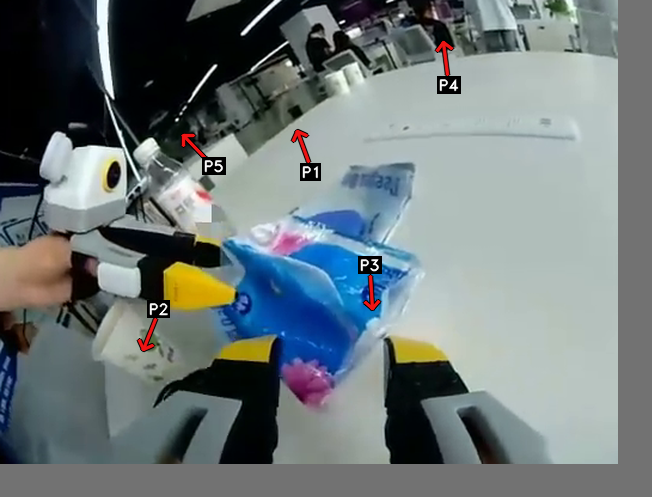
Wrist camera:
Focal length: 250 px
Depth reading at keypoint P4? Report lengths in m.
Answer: 1.64
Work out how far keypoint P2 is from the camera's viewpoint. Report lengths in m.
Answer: 0.17
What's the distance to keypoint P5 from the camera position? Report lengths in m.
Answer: 4.26
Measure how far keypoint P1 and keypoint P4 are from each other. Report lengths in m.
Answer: 2.24
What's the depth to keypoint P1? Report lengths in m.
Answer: 0.63
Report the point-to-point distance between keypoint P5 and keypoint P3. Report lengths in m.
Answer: 5.21
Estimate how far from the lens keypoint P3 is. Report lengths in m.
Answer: 0.12
